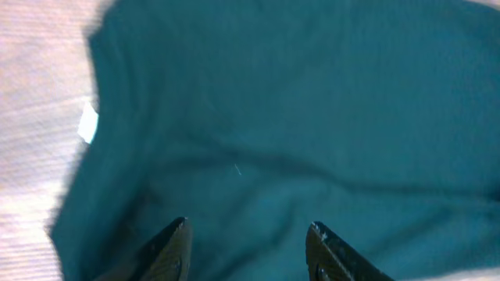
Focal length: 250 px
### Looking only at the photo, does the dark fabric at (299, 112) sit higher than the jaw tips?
Yes.

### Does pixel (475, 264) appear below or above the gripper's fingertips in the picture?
In the picture, pixel (475, 264) is below the gripper's fingertips.

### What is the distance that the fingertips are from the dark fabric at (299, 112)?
About 17.9 cm from the dark fabric.

